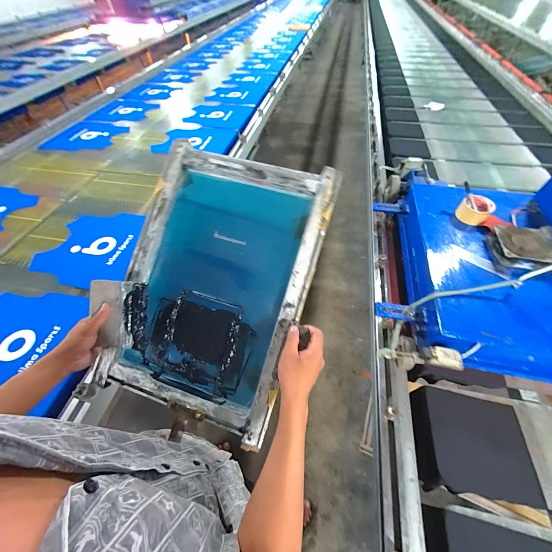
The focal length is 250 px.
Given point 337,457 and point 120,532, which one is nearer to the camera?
point 120,532

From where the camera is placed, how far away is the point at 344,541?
1014 mm

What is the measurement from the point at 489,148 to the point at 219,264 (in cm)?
168.6

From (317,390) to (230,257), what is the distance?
1.111 m

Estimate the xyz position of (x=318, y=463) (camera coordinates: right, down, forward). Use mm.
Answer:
(205, 898, 1172)

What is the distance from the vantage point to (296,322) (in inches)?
19.42

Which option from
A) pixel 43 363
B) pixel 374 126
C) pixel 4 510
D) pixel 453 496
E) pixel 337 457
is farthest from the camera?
pixel 374 126

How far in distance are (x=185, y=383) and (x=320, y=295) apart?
1342 mm

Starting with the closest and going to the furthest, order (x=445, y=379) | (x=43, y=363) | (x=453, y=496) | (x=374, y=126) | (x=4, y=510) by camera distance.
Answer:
(x=4, y=510) < (x=43, y=363) < (x=453, y=496) < (x=445, y=379) < (x=374, y=126)

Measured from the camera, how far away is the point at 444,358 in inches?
20.95

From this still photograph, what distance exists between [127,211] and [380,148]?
1328mm

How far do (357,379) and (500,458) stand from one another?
849 mm

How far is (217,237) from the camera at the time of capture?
572 mm

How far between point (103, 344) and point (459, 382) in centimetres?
86.3

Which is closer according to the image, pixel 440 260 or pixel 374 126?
pixel 440 260

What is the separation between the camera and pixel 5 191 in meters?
1.362

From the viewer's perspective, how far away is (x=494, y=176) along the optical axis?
3.838ft

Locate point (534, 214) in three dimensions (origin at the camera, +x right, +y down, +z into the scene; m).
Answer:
(0.791, -0.188, 0.753)

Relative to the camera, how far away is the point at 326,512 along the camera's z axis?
42.24 inches

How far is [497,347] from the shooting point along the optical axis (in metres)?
0.535

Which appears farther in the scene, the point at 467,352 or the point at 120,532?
the point at 467,352

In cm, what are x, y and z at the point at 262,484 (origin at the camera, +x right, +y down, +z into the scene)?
(-1.8, 28.6, 33.7)

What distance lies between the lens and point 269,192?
571 millimetres
